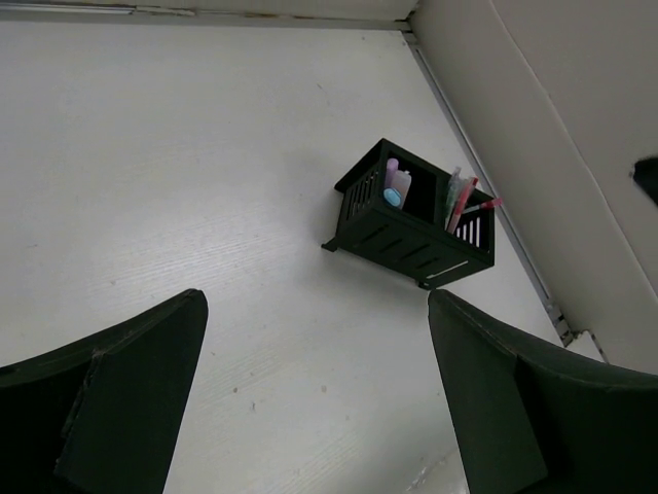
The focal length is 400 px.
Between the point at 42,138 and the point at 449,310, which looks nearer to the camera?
the point at 449,310

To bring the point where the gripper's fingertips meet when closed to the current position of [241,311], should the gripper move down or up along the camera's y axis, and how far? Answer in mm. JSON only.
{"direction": "down", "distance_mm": 52}

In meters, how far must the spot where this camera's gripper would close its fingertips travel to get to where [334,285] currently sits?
0.393

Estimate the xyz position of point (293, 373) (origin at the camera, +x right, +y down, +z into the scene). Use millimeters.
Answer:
(-45, 142, 476)

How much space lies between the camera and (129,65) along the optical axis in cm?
50.8

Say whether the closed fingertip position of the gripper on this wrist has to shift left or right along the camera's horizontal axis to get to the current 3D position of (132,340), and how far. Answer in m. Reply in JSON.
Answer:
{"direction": "left", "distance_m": 0.041}

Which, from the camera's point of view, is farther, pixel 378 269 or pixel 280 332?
pixel 378 269

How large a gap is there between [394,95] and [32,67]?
538 millimetres

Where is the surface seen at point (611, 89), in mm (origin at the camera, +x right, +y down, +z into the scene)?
(436, -256, 621)

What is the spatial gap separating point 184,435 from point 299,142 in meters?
0.409

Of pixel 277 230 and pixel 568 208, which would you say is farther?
pixel 568 208

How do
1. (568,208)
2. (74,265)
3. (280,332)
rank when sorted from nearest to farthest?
(74,265) → (280,332) → (568,208)

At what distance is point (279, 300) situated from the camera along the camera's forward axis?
49.8 centimetres

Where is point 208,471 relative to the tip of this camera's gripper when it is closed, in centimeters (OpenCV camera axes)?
(-11.9, 20.4, 25.2)

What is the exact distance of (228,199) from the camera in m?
0.511

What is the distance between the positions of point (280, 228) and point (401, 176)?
17.0 centimetres

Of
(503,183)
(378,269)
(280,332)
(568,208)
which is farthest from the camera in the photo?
(503,183)

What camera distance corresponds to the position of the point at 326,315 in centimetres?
52.1

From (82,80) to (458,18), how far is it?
0.671m

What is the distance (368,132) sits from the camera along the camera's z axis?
66.7 centimetres

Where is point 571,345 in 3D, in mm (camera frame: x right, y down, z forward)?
(436, 168, 726)

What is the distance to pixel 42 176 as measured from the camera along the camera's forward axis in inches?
16.55

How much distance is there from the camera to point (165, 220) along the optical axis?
46.5cm

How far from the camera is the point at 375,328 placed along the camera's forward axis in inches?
21.60

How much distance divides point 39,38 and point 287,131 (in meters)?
0.312

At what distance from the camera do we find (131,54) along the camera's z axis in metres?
0.514

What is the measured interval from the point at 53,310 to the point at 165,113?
0.269 metres
